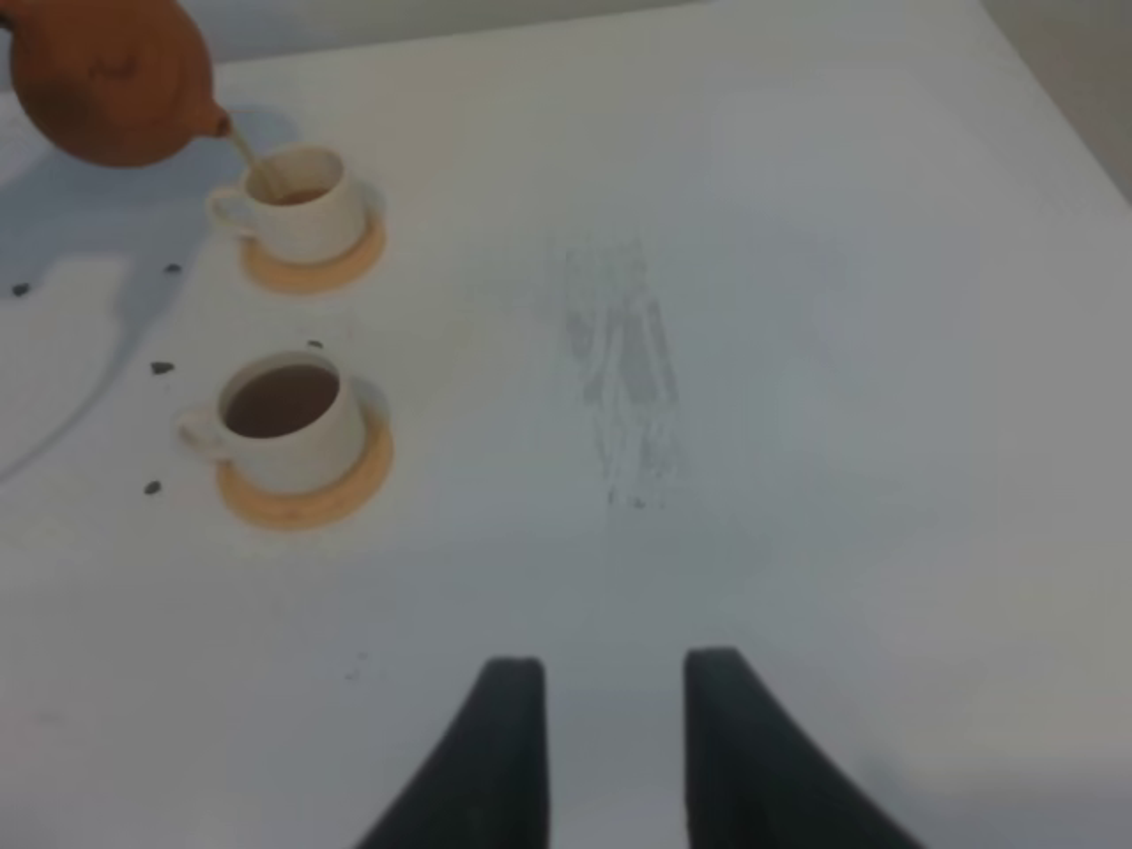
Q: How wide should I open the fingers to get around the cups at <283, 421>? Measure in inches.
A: Approximately 2.1 in.
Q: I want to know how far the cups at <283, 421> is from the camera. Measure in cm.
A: Approximately 42.3 cm.
